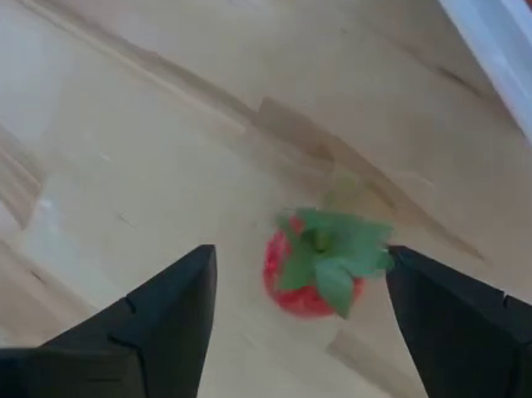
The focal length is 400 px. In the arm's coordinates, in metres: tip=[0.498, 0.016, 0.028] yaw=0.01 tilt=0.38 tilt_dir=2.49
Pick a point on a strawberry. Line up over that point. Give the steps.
Strawberry: pixel (316, 267)
Where the gripper would land: (328, 245)
Offset right in the image ≈ -0.003 m
Offset up in the image ≈ -0.006 m
Image right, in the arm's axes = (cos(yaw), sin(yaw)) = (cos(0.01), sin(0.01)) = (1.000, 0.010)
Image up, in the arm's axes = (-sin(yaw), cos(yaw)) = (-0.010, 1.000)
Move = offset right · image right + offset up · image up = -0.003 · (1.000, 0.010) + (-0.006) · (-0.010, 1.000) = (-0.003, -0.006) m
Target = tip + move = (0.498, 0.016) + (-0.003, -0.006) = (0.495, 0.010) m
Length of the move = √((-0.003)² + (-0.006)²) = 0.007 m
Lined up before the move (within 0.02 m)? 0.007 < 0.02, so yes
